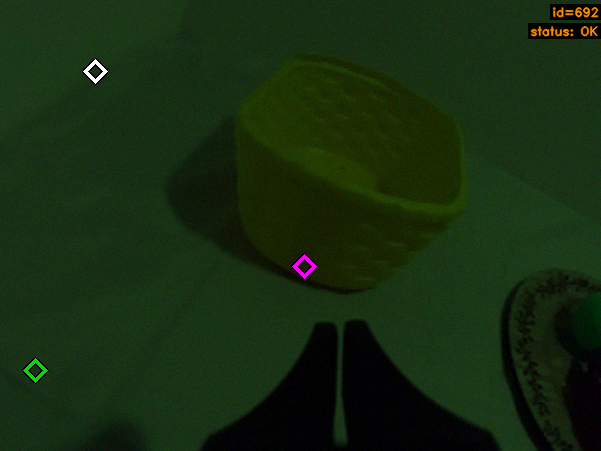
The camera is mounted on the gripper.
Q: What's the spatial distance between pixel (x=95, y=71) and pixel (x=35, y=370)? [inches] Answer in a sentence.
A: The distance of pixel (x=95, y=71) from pixel (x=35, y=370) is about 17.1 inches.
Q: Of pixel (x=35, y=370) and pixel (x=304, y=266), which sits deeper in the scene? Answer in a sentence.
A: Seen from the camera, of pixel (x=35, y=370) and pixel (x=304, y=266) the further one is pixel (x=304, y=266).
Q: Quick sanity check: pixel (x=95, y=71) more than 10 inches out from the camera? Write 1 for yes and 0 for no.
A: 1
